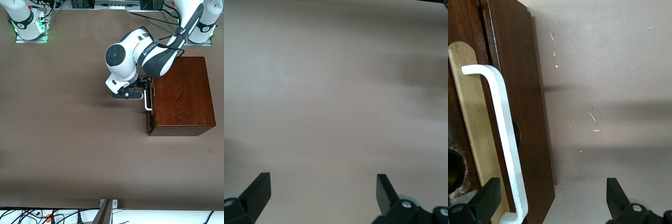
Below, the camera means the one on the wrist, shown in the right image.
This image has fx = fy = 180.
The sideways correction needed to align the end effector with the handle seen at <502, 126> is 4.3 centimeters left.
